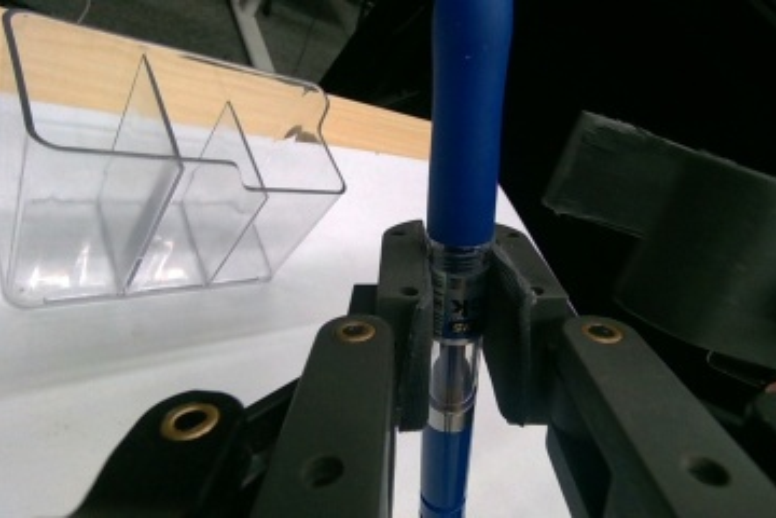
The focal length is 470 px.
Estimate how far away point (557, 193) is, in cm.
11.8
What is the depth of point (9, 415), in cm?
17.7
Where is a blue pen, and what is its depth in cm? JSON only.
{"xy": [473, 22], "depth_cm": 7.8}
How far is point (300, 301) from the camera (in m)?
0.29
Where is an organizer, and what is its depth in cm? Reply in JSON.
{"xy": [169, 182], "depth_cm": 16.9}
